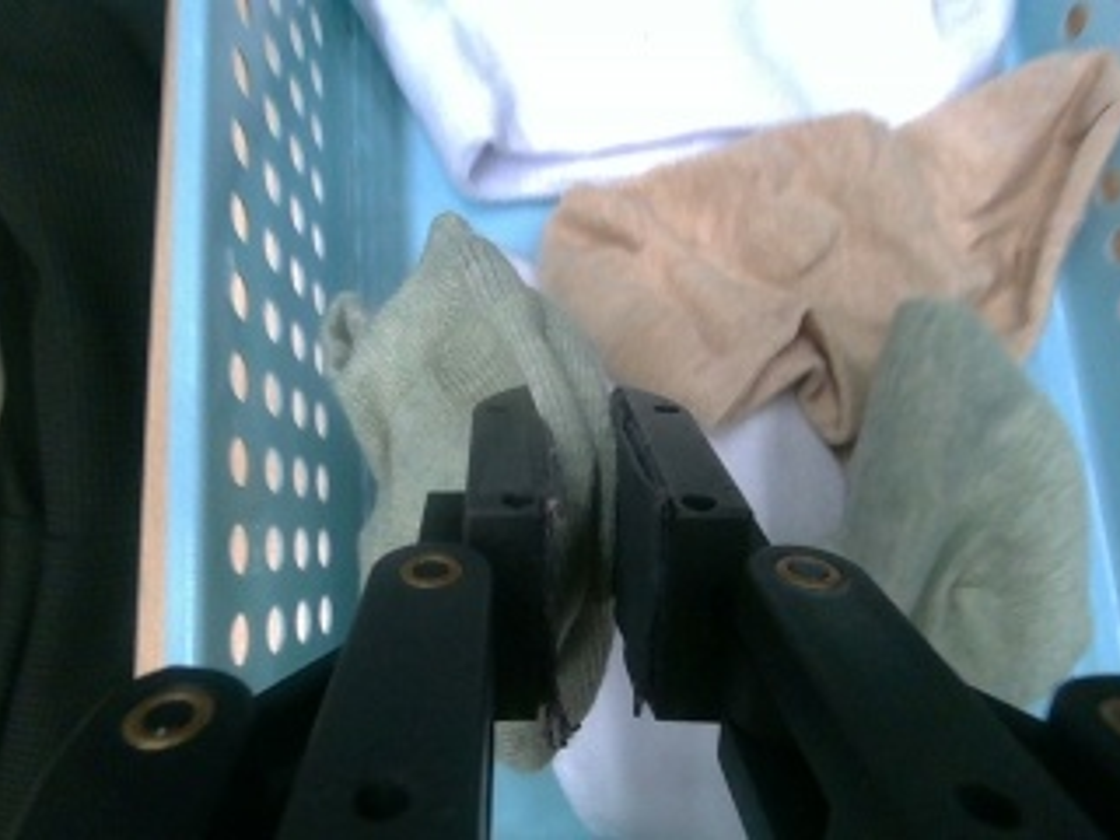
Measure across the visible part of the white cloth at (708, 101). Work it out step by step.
Physical size ~ 14.2 cm
Edge pixels: (407, 101), (939, 101)
Size in the image = 939 - 407 = 532 px
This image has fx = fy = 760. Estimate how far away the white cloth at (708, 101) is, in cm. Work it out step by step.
Distance from the camera = focal length * physical size / size in the image = 760 * 14.2 / 532 = 20.3 cm
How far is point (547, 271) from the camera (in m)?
0.190
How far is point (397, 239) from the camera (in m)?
0.210
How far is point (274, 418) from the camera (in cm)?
15.0
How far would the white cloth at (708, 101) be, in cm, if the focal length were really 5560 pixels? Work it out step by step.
Distance from the camera = focal length * physical size / size in the image = 5560 * 14.2 / 532 = 148.4 cm
